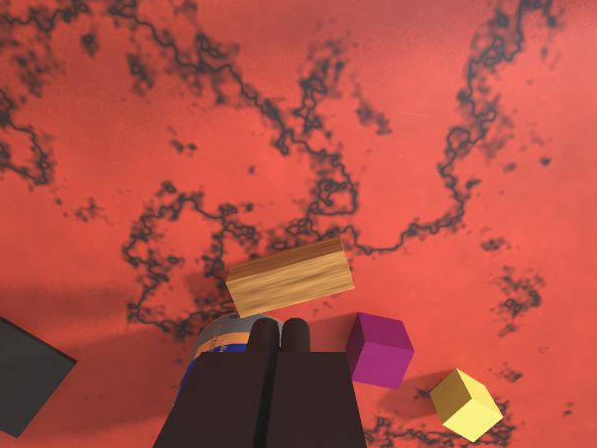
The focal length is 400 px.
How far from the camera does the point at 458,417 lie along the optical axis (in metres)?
0.253

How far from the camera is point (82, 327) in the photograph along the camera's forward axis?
0.260m

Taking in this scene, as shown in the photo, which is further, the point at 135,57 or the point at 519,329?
the point at 519,329

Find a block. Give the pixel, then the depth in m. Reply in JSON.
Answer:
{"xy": [290, 277], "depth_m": 0.222}

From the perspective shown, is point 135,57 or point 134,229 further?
point 134,229

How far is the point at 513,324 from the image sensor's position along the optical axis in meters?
0.259

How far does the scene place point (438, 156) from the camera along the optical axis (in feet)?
0.718

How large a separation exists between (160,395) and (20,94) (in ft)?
0.691

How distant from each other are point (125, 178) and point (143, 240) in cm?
3.8

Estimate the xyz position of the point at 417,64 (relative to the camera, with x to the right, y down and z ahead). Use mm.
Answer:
(60, -80, 202)

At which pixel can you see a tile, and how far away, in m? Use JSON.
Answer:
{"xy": [12, 372], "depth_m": 0.269}

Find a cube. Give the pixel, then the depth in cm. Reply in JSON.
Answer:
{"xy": [465, 405], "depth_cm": 24.9}

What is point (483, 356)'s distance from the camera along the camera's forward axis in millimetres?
268

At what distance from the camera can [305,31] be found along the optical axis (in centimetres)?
19.6

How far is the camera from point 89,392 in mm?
280

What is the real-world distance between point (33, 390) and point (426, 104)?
318 mm

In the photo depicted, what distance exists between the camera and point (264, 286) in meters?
0.225

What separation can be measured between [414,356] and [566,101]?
17.5 cm

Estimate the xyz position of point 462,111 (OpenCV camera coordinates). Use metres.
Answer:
(0.086, -0.059, 0.210)

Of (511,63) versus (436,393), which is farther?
(436,393)
